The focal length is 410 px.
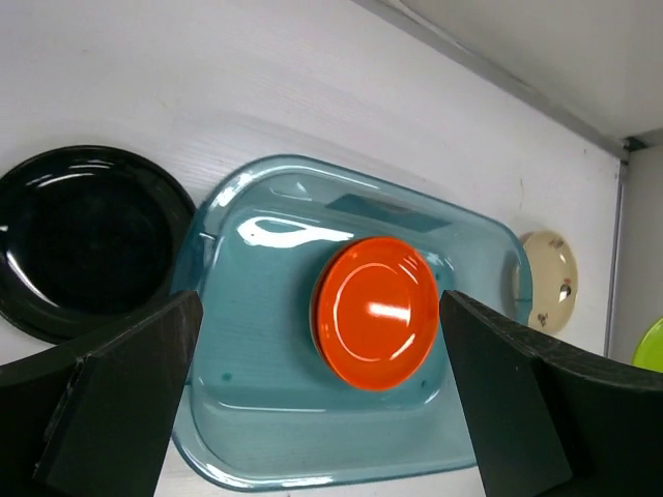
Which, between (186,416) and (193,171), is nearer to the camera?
(186,416)

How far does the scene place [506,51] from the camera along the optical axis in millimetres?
521

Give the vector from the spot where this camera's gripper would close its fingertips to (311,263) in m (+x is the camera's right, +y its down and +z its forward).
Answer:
(-0.017, -0.007, 0.251)

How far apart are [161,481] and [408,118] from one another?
43.3cm

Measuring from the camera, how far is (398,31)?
0.458m

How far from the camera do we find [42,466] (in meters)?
0.071

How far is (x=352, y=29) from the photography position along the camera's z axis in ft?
1.402

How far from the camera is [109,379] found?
0.298 ft

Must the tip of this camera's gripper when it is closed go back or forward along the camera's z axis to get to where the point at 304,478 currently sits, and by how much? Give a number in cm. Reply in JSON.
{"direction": "forward", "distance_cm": 15.5}

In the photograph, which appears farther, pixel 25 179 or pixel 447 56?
pixel 447 56

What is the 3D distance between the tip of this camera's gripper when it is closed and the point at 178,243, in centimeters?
21.6

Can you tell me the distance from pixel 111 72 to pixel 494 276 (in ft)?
1.374

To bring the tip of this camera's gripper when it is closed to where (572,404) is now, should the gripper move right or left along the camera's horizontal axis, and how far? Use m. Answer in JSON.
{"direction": "right", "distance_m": 0.047}

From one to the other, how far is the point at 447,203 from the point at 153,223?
0.848 ft

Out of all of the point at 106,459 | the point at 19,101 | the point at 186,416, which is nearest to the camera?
the point at 106,459

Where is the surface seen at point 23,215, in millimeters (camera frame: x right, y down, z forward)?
(-216, -27, 278)

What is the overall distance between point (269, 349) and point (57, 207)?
0.206 m

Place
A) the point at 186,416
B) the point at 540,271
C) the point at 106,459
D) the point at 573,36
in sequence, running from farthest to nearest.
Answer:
the point at 540,271 → the point at 573,36 → the point at 186,416 → the point at 106,459

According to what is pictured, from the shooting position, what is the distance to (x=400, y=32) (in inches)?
18.10

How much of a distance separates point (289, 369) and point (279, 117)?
0.241m

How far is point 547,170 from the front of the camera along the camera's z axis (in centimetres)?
59.6

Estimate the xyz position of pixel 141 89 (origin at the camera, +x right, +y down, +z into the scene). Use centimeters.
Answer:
(-15.6, -13.4, 32.5)

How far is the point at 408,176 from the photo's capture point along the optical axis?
1.519 feet

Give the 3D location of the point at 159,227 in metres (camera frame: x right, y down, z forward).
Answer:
(-0.140, -0.022, 0.323)

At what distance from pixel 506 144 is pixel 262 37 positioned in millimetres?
352

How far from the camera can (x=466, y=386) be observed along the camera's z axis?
12.4cm

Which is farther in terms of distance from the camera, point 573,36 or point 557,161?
point 557,161
